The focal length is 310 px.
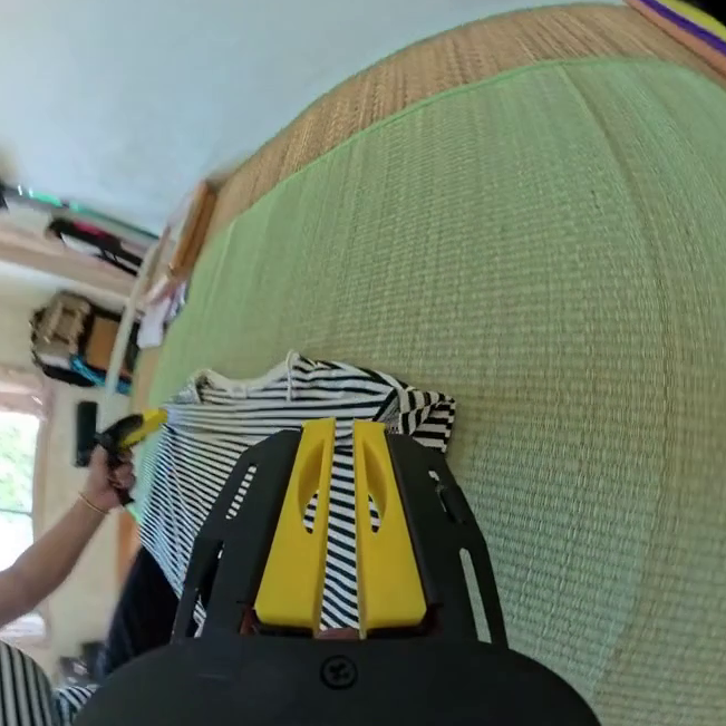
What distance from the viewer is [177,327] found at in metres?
0.820

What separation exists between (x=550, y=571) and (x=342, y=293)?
0.364 metres

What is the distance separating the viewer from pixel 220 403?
488mm

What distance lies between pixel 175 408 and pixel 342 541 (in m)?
0.553

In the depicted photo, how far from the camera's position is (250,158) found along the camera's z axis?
86.9 cm

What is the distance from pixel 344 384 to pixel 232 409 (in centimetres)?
22.8

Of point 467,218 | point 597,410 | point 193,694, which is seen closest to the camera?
point 193,694

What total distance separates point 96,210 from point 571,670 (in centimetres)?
180.5

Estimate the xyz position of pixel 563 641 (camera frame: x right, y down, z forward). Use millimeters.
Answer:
(149, 183, 134)

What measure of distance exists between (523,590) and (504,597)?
0.015 metres

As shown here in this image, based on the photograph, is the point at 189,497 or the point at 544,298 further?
the point at 189,497

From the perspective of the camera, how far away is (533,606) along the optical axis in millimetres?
160

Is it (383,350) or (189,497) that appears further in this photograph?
(189,497)

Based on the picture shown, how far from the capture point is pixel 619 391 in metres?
0.181

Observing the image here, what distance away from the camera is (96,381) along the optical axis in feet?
6.599

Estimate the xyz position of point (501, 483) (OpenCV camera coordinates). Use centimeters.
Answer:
(10.7, 8.7, 21.3)

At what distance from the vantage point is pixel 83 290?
5.765ft

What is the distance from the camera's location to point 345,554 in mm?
242

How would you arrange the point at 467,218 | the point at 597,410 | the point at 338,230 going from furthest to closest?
the point at 338,230 > the point at 467,218 > the point at 597,410

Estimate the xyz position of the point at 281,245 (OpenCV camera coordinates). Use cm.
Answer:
(-14.4, -21.7, 54.9)

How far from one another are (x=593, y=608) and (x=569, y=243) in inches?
11.18

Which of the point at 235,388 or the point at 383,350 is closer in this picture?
the point at 383,350

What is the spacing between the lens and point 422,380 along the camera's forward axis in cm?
28.8
